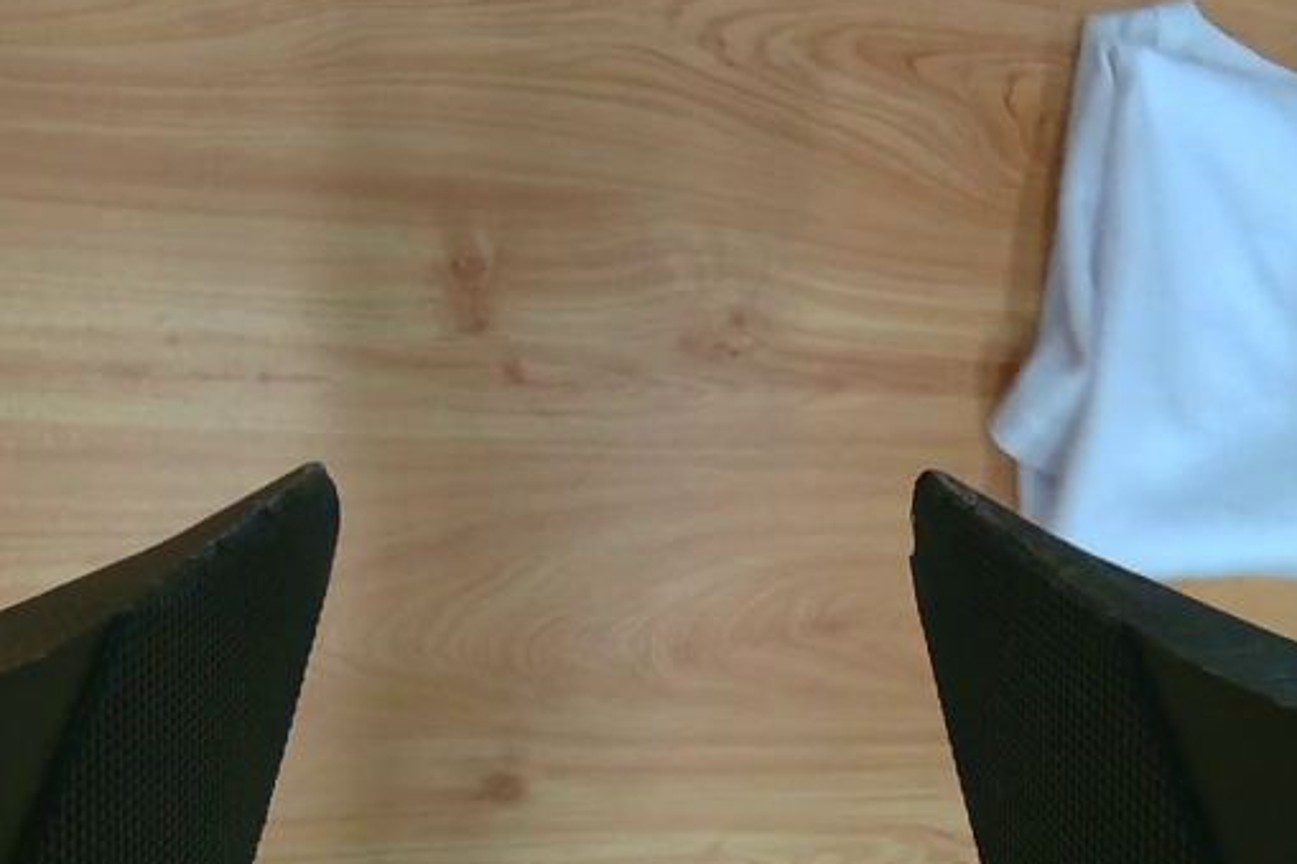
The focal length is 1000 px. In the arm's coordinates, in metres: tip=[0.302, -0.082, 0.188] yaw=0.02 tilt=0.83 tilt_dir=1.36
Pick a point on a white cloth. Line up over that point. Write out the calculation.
White cloth: at (1214, 414)
Where the gripper would land: (493, 390)
Error right in the picture: about 0.261 m
Error up in the picture: about -0.011 m
Picture right, in the arm's axes = (cos(yaw), sin(yaw)) = (cos(0.02), sin(0.02)) = (1.000, 0.020)
Picture up, in the arm's axes = (-sin(yaw), cos(yaw)) = (-0.020, 1.000)
Move = error right * picture right + error up * picture up = 0.261 * (1.000, 0.020) + (-0.011) * (-0.020, 1.000) = (0.261, -0.006) m
New position = tip + move = (0.302, -0.082) + (0.261, -0.006) = (0.563, -0.088) m
Length of the move = sqrt(0.261^2 + (-0.006)^2) = 0.261 m
Lined up before the move (within 0.02 m)? 0.261 >= 0.02, so no
